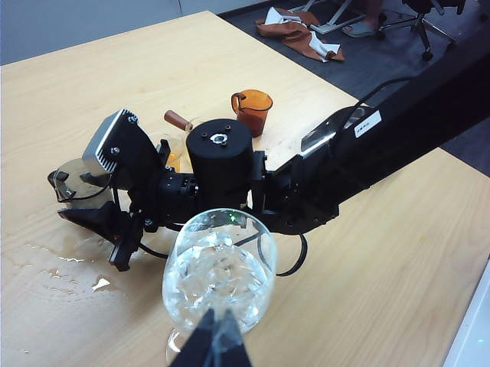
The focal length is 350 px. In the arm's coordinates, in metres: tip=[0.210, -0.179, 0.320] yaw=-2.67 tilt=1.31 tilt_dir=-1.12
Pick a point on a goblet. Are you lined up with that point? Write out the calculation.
Goblet: pixel (220, 267)
Spot straight below the gripper: below the picture
Error right in the picture ≈ -0.003 m
Error up in the picture ≈ 0.087 m
Picture right, in the arm's axes = (cos(yaw), sin(yaw)) = (cos(-2.67), sin(-2.67)) = (-0.891, -0.454)
Picture up, in the arm's axes = (-sin(yaw), cos(yaw)) = (0.454, -0.891)
Move = error right × picture right + error up × picture up = -0.003 × (-0.891, -0.454) + 0.087 × (0.454, -0.891) = (0.042, -0.076) m
Target = tip + move = (0.210, -0.179) + (0.042, -0.076) = (0.252, -0.255) m
Distance to move = √(0.042² + (-0.076)²) = 0.087 m
Lined up (within 0.02 m)? 0.087 ≥ 0.02, so no
